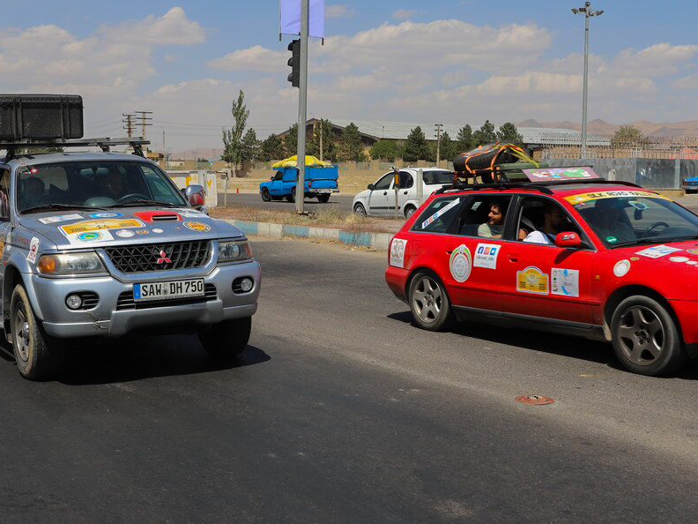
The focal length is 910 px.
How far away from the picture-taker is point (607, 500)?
4337 millimetres

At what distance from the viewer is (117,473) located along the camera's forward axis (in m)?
4.78

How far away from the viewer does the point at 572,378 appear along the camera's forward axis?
22.9ft

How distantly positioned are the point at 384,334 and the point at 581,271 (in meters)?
2.22

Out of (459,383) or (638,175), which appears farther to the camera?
(638,175)

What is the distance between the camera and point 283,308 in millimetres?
10750

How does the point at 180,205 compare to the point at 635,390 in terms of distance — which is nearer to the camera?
the point at 635,390

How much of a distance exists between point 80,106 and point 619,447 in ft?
27.7

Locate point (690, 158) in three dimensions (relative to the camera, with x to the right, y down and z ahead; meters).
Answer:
(22.32, -6.77, 59.79)

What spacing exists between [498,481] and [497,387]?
82.7 inches

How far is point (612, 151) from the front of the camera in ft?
198

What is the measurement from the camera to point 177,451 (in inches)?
202

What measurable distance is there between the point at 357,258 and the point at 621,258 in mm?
9925

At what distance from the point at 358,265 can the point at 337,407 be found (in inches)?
378

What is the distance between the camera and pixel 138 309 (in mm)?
6494

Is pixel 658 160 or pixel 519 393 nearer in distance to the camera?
pixel 519 393

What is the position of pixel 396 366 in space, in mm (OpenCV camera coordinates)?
(382, 847, 7440)

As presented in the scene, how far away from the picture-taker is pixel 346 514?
4165 mm

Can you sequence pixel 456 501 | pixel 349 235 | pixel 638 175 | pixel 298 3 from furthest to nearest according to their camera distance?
pixel 638 175, pixel 298 3, pixel 349 235, pixel 456 501

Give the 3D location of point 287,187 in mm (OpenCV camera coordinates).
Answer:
(-2773, -3370, 41218)

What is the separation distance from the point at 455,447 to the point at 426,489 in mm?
730

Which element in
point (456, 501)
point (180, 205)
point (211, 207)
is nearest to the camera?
point (456, 501)

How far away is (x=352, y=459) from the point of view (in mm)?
4980
